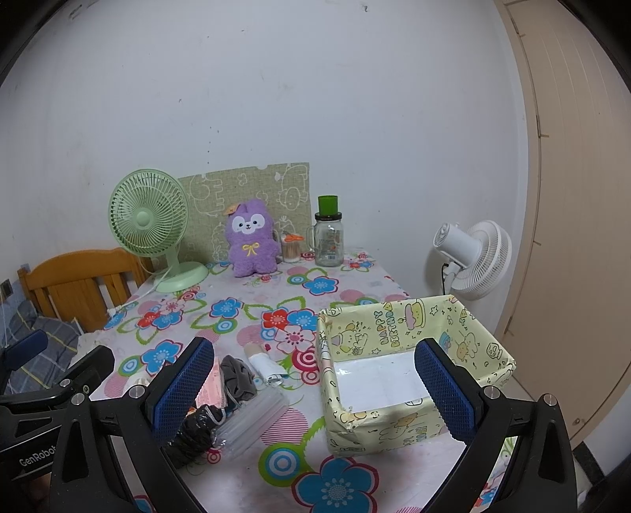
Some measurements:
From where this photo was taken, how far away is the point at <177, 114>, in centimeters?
53.9

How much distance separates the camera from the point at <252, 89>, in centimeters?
55.5

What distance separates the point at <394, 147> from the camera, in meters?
0.689

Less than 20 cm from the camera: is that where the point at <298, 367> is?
No

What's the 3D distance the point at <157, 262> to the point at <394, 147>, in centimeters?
87.8

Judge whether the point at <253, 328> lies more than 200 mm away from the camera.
Yes

